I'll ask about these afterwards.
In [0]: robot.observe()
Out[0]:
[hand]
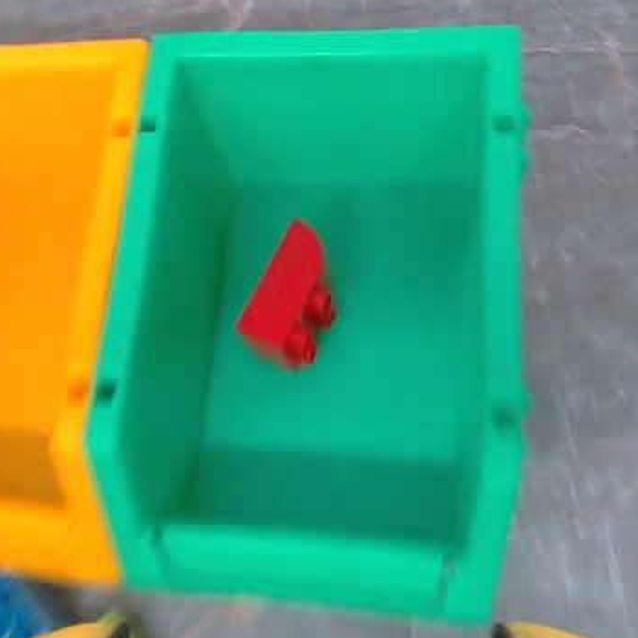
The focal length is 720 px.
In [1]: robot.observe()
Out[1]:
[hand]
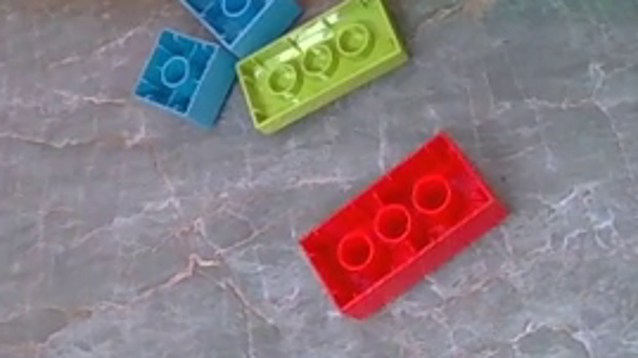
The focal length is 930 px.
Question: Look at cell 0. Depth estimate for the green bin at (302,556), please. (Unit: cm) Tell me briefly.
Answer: About 22.1 cm.

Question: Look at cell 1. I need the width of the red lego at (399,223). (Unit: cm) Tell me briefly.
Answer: Something like 3.5 cm.

